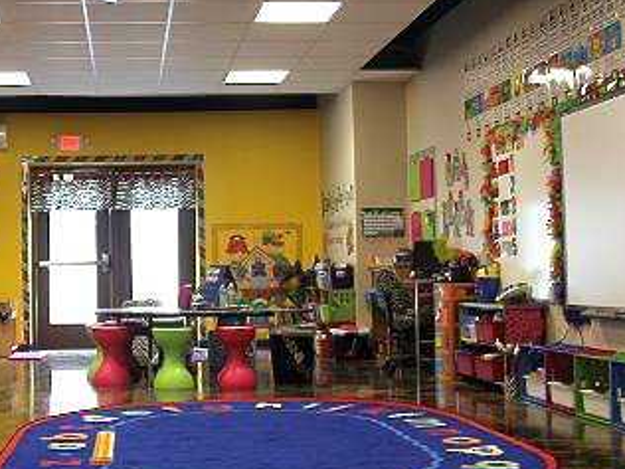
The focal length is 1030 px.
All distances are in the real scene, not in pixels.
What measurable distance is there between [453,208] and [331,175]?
10.8 ft

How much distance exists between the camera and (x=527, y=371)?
8.81 m

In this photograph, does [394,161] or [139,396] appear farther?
[394,161]

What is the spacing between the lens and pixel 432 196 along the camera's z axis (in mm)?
11932

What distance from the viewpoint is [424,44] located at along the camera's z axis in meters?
12.2

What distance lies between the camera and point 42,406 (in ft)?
26.7

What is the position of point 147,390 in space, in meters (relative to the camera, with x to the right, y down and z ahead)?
(-1.49, 1.41, 9.24)

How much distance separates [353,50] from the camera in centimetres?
1095

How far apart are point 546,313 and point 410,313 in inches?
101

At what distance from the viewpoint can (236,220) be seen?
47.9 ft

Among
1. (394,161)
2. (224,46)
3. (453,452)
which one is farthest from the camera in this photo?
(394,161)

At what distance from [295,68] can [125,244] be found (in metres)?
4.19

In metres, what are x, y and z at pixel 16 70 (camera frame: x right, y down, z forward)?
(-3.26, -1.82, 11.14)

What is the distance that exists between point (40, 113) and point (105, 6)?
5642 mm

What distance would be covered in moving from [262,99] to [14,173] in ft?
11.8

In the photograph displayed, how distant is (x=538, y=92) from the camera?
29.4ft

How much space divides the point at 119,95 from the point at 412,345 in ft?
17.0

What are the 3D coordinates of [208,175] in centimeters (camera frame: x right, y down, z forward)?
(-146, -84, 1453)

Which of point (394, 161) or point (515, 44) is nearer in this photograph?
point (515, 44)

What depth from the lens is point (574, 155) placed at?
8189 mm

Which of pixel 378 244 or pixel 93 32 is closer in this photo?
pixel 93 32

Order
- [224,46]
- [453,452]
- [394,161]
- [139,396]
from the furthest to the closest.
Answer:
[394,161], [224,46], [139,396], [453,452]

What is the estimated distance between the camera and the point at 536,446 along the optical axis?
6.41 metres
